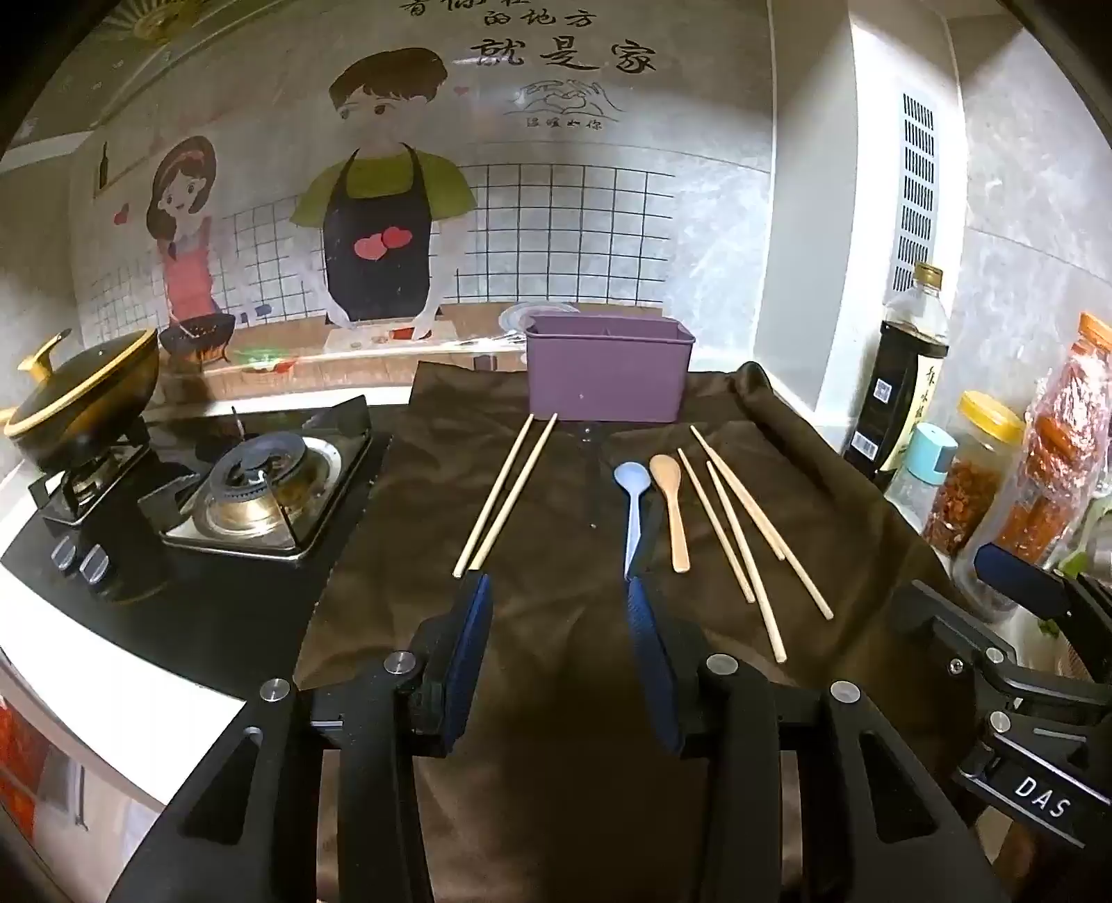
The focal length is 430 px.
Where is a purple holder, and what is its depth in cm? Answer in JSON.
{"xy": [592, 365], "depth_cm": 45.6}
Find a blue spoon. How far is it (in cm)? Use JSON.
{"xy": [631, 474], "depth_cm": 38.9}
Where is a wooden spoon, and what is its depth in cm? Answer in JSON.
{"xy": [666, 471], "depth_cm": 39.4}
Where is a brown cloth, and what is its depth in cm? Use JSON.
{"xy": [557, 797], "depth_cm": 16.7}
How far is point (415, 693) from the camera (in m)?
0.071
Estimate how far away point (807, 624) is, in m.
0.256
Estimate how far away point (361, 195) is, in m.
0.448
